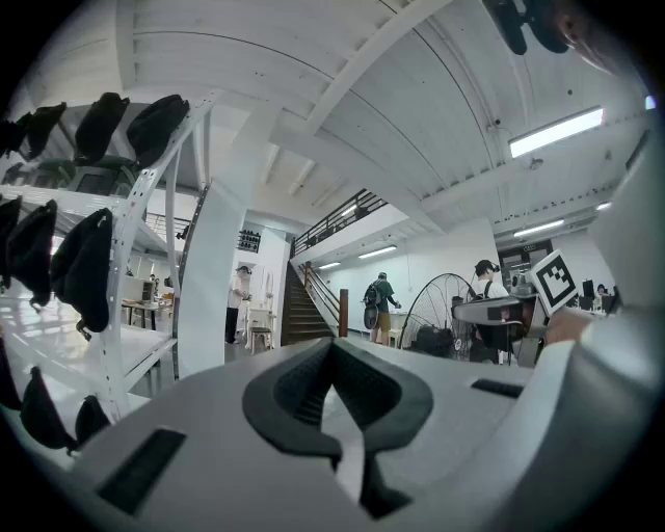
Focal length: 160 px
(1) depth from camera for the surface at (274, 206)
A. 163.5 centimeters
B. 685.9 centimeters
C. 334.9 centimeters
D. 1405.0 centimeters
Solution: B
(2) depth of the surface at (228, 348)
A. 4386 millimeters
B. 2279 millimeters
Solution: B
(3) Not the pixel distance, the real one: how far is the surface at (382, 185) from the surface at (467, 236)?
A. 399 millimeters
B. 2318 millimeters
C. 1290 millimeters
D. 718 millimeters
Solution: B
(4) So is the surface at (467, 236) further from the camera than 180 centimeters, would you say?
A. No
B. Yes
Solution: B
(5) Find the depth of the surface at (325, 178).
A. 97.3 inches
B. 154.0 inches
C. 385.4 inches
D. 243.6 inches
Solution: D
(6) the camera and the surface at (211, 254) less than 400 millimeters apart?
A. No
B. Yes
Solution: A
